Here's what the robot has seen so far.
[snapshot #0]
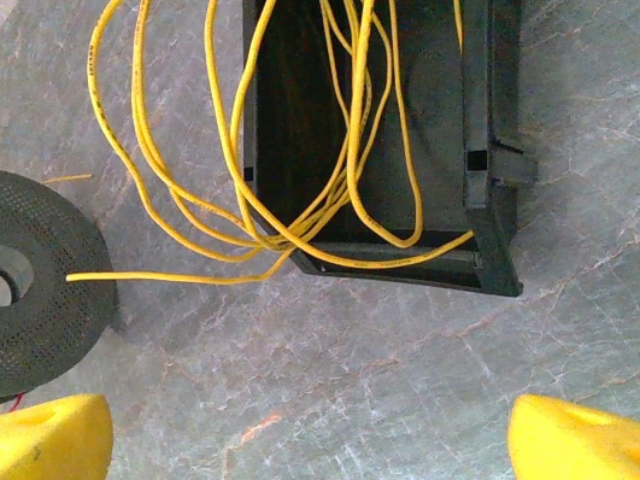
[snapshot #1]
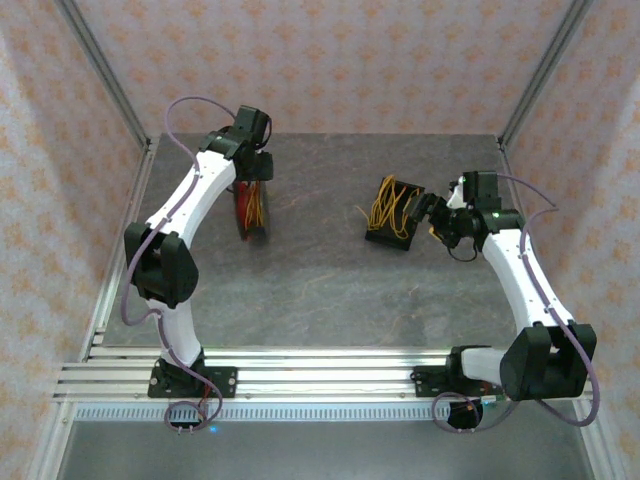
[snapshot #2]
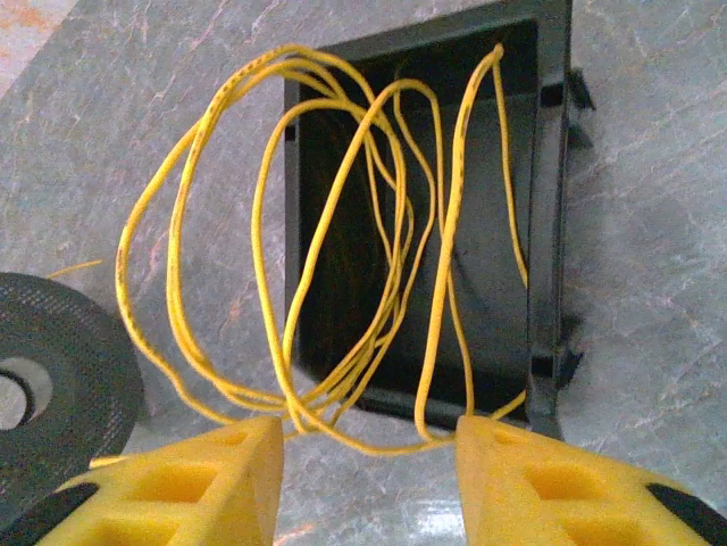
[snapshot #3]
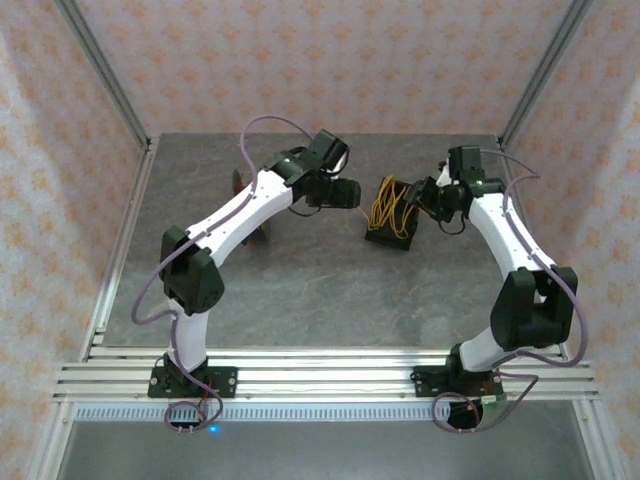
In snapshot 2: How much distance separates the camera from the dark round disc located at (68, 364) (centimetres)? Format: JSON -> {"answer_cm": 37}
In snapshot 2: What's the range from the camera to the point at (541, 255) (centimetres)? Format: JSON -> {"answer_cm": 15}
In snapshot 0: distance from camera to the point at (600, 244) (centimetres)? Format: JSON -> {"answer_cm": 21}
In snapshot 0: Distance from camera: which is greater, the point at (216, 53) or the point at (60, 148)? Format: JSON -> {"answer": "point at (60, 148)"}
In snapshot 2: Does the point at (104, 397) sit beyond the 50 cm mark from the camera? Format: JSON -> {"answer": false}
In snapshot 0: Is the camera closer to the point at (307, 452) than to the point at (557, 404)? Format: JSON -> {"answer": false}
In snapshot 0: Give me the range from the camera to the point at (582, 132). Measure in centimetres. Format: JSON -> {"answer_cm": 22}
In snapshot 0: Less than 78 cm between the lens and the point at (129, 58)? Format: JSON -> {"answer": true}
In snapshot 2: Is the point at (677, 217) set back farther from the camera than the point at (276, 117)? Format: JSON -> {"answer": false}
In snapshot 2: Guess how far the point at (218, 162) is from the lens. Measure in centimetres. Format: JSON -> {"answer_cm": 34}
